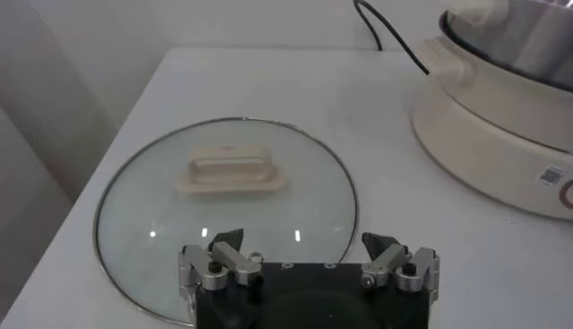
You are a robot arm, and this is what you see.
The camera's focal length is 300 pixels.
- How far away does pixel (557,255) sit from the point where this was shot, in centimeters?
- About 31.1 centimeters from the camera.
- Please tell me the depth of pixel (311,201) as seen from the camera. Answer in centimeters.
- 33.9 centimeters.
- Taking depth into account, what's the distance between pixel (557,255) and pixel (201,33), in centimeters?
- They're about 66.7 centimeters apart.
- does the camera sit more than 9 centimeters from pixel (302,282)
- yes
